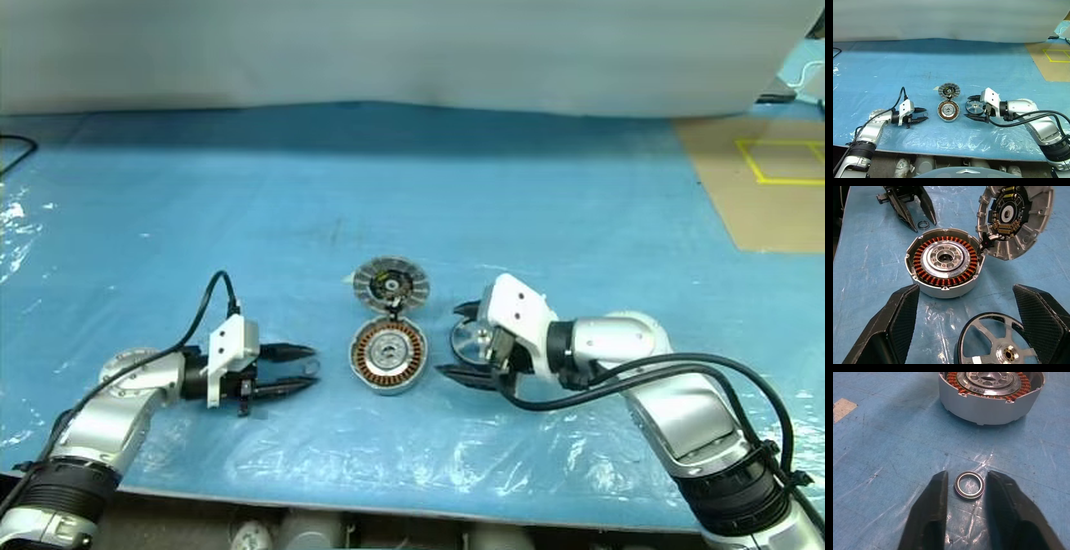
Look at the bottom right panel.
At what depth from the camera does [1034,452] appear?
11.8 cm

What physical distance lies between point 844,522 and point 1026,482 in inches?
4.67

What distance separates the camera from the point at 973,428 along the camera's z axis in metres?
0.132

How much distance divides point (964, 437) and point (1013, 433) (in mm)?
45

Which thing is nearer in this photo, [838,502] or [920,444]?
[838,502]

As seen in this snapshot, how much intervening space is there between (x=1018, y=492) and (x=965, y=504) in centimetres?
3.5

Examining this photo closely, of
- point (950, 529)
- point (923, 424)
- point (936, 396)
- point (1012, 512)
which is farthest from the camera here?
point (936, 396)

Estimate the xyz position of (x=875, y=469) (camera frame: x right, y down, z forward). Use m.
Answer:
(-0.055, 0.005, 0.105)

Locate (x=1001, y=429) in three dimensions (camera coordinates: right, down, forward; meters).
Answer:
(0.045, -0.030, 0.132)

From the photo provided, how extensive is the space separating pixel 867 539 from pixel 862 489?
0.105ft

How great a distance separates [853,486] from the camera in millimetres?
97

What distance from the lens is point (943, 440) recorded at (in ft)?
0.401

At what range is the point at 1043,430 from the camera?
0.134 metres

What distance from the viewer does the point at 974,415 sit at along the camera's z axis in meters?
0.117

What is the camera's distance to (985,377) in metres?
0.139

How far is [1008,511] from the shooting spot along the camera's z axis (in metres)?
0.064

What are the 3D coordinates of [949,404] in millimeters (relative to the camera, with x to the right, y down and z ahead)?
(-2, -50, 125)

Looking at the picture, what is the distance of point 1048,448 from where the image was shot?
12.1 cm

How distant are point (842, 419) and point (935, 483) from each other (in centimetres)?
11.8

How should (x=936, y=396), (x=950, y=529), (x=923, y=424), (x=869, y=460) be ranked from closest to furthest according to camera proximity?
(x=950, y=529)
(x=869, y=460)
(x=923, y=424)
(x=936, y=396)

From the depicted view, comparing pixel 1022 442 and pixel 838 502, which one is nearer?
pixel 838 502

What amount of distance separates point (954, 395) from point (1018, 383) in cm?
6.2

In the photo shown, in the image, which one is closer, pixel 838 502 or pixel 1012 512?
pixel 1012 512
